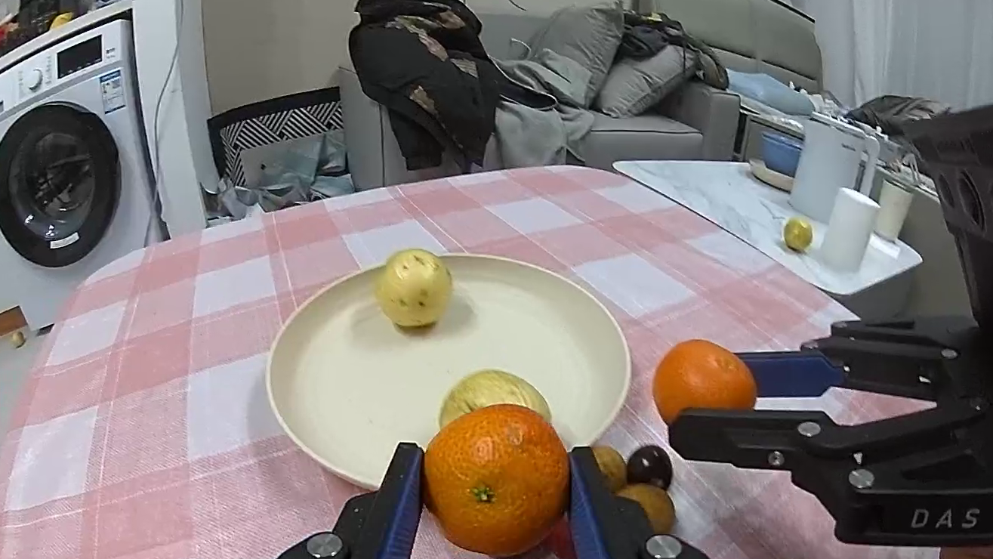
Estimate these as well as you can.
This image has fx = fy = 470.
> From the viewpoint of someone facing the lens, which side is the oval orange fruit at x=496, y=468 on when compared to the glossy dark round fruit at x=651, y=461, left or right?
right
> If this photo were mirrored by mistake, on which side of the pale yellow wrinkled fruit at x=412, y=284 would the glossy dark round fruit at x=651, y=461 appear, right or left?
left
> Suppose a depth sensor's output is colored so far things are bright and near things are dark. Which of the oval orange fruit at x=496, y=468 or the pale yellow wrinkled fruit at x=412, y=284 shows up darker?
the oval orange fruit
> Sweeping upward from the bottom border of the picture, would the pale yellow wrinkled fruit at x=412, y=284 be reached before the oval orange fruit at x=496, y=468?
no
